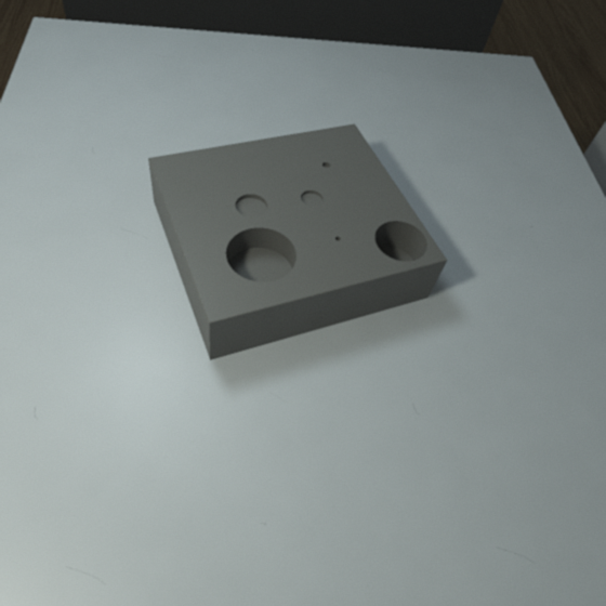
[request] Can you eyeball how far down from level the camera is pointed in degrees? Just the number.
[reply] 54
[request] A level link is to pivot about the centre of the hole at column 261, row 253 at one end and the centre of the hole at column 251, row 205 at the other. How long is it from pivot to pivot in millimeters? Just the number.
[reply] 51
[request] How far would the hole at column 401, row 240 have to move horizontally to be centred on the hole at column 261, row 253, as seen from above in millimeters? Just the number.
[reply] 113
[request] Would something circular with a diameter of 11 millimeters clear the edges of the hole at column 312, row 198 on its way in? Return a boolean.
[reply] true
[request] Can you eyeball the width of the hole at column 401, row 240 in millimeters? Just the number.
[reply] 43
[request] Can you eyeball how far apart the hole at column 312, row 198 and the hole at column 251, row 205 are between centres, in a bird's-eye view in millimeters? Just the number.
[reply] 51
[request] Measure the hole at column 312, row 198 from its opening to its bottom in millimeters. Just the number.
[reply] 4
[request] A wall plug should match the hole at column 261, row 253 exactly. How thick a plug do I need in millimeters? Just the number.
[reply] 53
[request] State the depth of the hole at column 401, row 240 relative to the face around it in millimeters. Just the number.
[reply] 32
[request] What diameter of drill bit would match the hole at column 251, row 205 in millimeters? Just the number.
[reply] 26
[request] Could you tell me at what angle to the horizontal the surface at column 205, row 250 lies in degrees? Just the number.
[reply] 0
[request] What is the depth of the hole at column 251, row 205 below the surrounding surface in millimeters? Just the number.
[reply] 5
